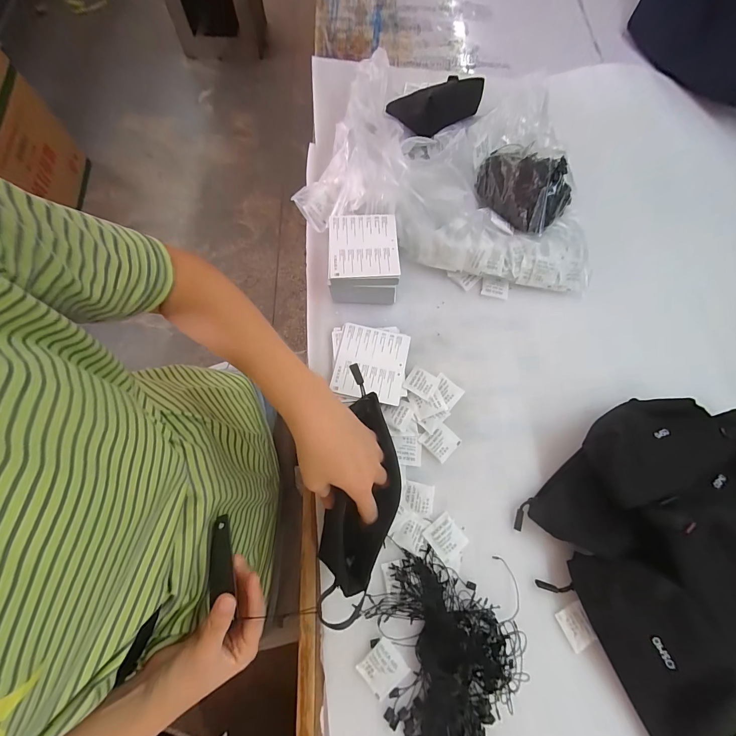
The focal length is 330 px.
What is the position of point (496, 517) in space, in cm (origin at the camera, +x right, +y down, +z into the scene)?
(15.1, 17.6, 39.3)

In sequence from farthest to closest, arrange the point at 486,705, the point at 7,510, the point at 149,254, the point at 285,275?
the point at 285,275, the point at 486,705, the point at 149,254, the point at 7,510

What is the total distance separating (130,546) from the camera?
9.67 inches

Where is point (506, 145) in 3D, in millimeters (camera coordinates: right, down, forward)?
(217, -348, 522)

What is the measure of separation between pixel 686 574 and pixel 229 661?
0.44 m

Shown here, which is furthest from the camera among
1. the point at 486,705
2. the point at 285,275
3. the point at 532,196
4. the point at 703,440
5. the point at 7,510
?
the point at 285,275

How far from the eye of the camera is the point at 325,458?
0.971 ft

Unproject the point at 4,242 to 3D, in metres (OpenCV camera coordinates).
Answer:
(-0.208, -0.072, 0.191)

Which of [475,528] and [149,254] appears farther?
[475,528]

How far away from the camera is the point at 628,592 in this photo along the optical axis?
0.35m

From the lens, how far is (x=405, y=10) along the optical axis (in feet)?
2.33

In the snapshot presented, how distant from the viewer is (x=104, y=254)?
25.2cm

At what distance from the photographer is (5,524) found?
0.17 metres

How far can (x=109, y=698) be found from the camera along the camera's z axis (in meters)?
0.27

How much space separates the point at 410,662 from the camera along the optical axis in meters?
0.34

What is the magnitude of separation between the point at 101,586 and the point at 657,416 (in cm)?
56.3

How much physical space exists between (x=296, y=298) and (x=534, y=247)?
3.515 ft

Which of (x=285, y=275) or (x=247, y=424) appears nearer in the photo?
(x=247, y=424)

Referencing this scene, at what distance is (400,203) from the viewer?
46.3 centimetres

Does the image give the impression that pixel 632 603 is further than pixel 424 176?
No

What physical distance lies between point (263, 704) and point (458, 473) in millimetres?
589

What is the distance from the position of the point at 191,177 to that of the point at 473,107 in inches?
63.85

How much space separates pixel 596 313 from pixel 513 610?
409mm
